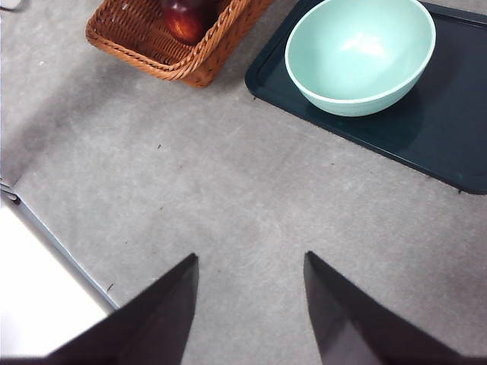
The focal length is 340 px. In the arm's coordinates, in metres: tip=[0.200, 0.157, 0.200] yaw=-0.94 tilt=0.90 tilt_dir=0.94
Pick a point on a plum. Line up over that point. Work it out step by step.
Plum: at (185, 17)
Spot straight below the gripper: (330, 315)
Offset right in the image: about -0.114 m
Offset up in the image: about 0.301 m
Image right, in the arm's axes = (cos(yaw), sin(yaw)) = (cos(-0.94), sin(-0.94)) = (0.590, -0.808)
Image up, in the arm's axes = (-sin(yaw), cos(yaw)) = (0.808, 0.590)
Move = offset right * image right + offset up * image up = -0.114 * (0.590, -0.808) + 0.301 * (0.808, 0.590) = (0.176, 0.270) m
Target = tip + move = (0.200, 0.157) + (0.176, 0.270) = (0.376, 0.427) m
Length of the move = sqrt(0.176^2 + 0.270^2) = 0.322 m
Already lined up (within 0.02 m)? 0.322 >= 0.02, so no
